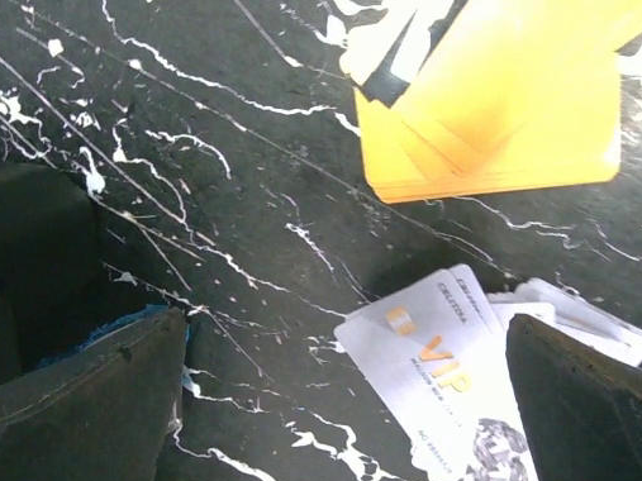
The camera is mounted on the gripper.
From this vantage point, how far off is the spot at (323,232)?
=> About 22.9 cm.
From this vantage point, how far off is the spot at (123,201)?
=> About 24.8 cm.
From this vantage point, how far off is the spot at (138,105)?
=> About 23.1 cm.
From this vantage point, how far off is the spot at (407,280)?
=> About 22.7 cm.
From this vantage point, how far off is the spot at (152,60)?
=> About 22.3 cm.
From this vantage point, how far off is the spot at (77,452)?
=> About 9.4 cm.
